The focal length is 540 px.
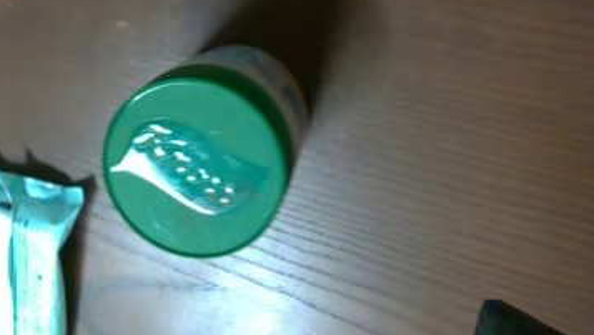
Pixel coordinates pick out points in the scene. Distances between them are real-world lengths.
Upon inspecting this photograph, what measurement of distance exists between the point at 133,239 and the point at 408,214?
144 mm

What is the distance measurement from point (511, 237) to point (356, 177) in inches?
2.92

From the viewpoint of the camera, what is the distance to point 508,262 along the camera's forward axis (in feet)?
0.888

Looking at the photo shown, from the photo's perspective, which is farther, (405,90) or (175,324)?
(175,324)

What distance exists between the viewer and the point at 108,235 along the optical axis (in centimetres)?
29.1

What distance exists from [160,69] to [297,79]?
67 mm

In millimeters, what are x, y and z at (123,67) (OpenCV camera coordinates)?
(-86, -50, 258)

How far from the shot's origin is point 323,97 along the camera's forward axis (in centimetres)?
25.4

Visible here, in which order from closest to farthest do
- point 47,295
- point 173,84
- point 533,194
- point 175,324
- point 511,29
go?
point 173,84 < point 511,29 < point 533,194 < point 47,295 < point 175,324

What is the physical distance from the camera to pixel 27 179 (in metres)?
0.272

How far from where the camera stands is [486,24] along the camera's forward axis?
0.238m

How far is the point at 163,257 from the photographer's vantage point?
29.2cm

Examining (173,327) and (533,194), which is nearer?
(533,194)

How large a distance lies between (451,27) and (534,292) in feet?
0.427

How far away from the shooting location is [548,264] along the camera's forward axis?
0.269 meters

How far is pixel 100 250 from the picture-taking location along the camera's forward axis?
295 mm

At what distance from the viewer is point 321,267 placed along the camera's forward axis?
0.927ft

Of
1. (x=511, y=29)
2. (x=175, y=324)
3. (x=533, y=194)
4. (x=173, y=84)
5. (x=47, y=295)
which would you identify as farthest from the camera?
(x=175, y=324)

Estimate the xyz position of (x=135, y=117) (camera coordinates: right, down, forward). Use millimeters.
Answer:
(-54, -17, 176)

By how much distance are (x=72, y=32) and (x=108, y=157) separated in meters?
0.109

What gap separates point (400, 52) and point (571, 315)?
148mm

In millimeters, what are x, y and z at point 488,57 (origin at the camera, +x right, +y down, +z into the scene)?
(79, -46, 242)

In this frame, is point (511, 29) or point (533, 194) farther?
point (533, 194)
